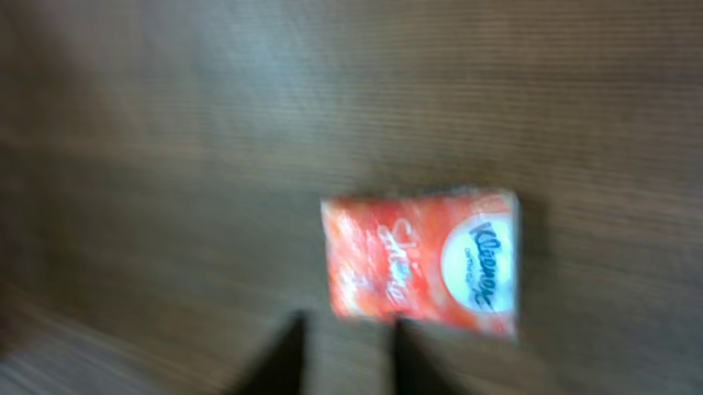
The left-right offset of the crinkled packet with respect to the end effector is 2.8 cm right.
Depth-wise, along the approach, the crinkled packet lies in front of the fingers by 4.3 cm.
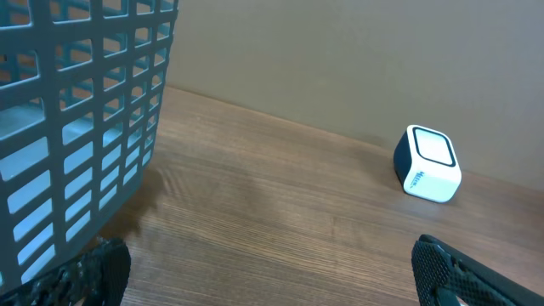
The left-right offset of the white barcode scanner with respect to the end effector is 25.6 cm right.
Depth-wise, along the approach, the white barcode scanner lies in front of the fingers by 32.7 cm.
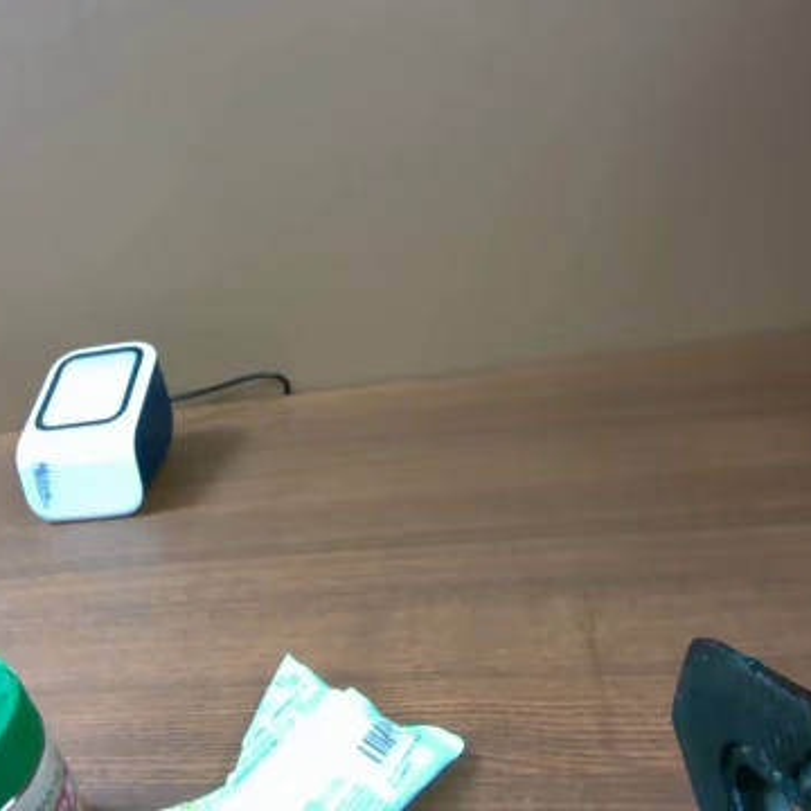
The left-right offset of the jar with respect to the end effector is 10.0 cm left.
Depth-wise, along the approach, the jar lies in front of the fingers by 8.8 cm.
